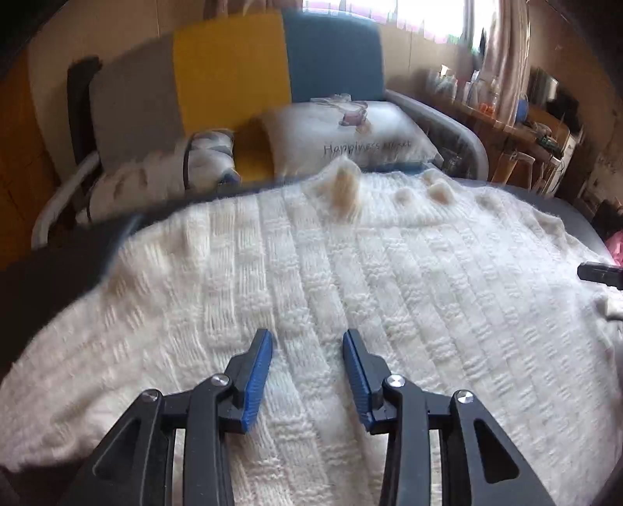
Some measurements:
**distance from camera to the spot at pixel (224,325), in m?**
0.121 m

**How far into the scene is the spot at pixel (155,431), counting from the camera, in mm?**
50 mm

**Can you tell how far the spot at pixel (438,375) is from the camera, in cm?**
10.2 cm

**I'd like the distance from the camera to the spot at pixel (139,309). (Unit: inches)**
4.8 in

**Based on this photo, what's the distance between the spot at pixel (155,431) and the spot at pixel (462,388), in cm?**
13.8 cm

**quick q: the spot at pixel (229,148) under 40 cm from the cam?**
no

